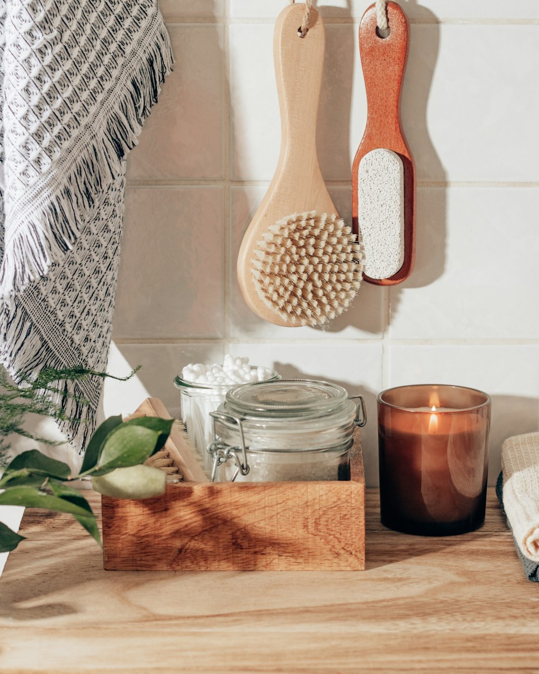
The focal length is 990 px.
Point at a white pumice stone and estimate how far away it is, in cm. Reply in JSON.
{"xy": [382, 212], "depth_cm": 84.2}
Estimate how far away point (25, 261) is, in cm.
73.5
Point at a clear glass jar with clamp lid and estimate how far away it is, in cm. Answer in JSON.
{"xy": [285, 432], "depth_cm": 72.1}
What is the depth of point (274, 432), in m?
0.72
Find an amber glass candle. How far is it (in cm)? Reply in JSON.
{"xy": [433, 458], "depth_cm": 76.2}
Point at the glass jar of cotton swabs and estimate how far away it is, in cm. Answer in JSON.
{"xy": [212, 395], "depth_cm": 80.6}
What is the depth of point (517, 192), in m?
0.86
